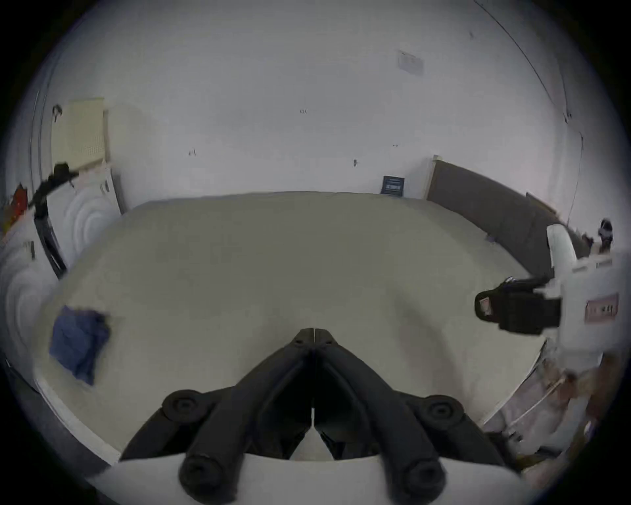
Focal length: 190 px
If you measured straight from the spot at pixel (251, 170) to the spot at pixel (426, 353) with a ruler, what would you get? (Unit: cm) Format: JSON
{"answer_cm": 110.8}
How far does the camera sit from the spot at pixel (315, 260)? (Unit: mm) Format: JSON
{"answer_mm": 479}
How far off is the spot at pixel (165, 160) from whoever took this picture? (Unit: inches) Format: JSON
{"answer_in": 31.0}
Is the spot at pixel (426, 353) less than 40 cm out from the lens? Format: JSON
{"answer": true}
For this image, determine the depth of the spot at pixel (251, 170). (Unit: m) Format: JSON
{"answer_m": 0.958}
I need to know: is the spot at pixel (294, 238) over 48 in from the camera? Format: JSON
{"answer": false}
